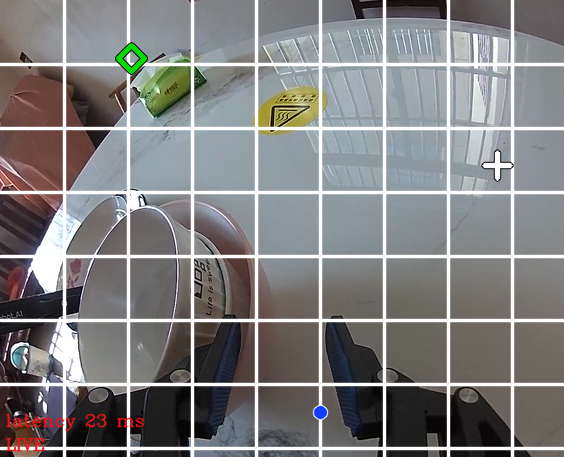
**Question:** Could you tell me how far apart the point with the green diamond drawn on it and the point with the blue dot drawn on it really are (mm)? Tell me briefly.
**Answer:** ~1854 mm

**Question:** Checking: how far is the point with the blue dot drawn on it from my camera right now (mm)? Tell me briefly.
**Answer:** 146 mm, roughly.

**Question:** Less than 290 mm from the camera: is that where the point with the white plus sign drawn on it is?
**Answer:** yep

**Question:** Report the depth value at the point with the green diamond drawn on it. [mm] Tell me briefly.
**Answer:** Somewhere near 1278 mm.

